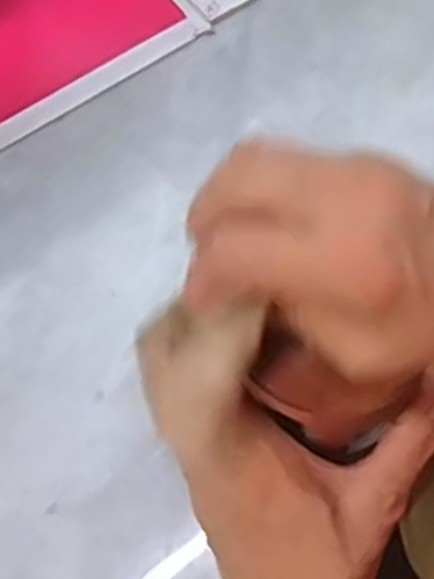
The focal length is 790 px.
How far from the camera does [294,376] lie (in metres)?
0.281

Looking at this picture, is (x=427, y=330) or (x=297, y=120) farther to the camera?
(x=297, y=120)

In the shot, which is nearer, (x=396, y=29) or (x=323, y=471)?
(x=323, y=471)

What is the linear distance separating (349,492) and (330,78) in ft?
0.807

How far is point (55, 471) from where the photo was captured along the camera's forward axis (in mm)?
378

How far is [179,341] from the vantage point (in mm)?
285

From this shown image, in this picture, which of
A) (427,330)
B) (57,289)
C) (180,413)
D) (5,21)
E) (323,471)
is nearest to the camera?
(427,330)

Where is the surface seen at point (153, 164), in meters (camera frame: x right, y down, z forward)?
(-0.034, -0.069, 0.436)

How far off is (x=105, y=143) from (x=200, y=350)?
0.205 m

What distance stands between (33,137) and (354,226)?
26.9cm

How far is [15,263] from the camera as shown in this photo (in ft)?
1.384

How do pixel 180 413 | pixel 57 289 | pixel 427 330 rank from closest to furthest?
pixel 427 330 < pixel 180 413 < pixel 57 289

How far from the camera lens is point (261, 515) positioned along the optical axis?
0.305m

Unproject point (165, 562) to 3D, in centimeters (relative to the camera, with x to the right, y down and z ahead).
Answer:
(-2.2, 12.0, 36.0)

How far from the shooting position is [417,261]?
22.8 centimetres

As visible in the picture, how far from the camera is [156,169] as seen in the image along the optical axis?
0.434 meters

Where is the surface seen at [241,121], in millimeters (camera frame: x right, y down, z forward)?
(14, -95, 441)

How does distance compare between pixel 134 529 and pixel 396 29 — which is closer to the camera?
pixel 134 529

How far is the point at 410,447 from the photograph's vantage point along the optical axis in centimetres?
31.0

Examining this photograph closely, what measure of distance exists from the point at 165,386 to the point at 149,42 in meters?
0.249

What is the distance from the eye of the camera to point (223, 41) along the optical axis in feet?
1.518

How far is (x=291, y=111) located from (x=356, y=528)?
0.237 m
